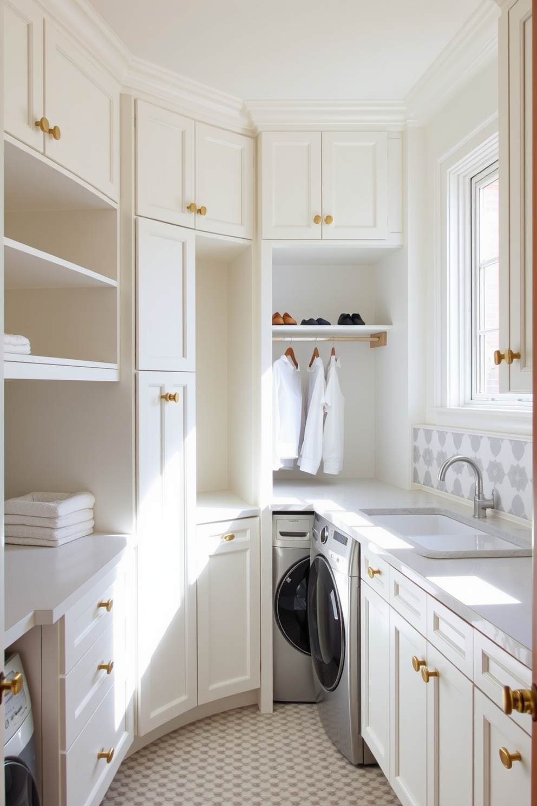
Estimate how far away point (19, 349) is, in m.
1.665
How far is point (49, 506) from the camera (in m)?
2.131
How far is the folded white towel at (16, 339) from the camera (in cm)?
164.5
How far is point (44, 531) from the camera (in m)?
2.129
